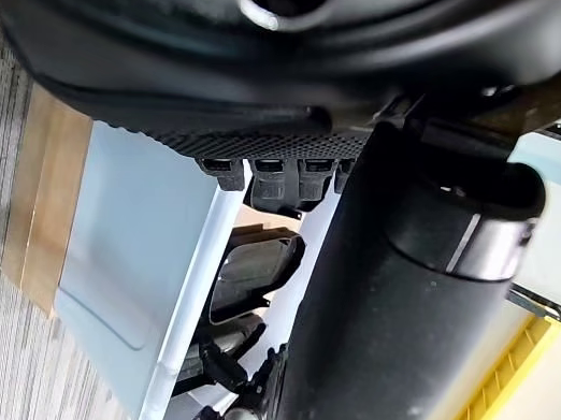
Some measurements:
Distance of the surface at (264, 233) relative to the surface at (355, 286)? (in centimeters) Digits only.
46.8
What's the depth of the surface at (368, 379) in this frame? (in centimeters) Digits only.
6.8
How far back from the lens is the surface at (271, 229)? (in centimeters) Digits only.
55.2
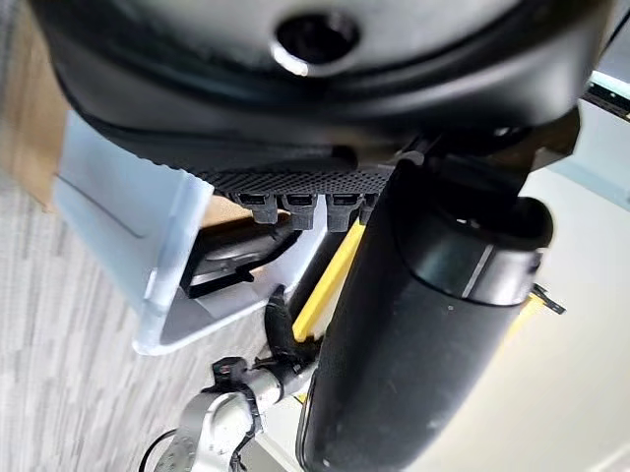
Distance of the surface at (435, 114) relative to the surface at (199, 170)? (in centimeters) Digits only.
5.5
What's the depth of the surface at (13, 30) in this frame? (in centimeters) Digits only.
41.7
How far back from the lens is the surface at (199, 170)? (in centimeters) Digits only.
7.2
